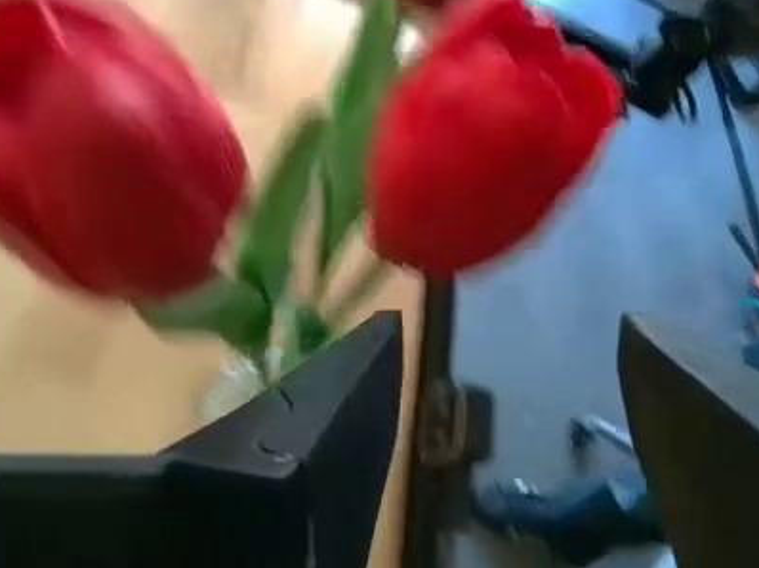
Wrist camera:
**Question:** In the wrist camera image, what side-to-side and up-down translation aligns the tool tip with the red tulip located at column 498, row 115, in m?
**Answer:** 0.00 m to the right, then 0.04 m up

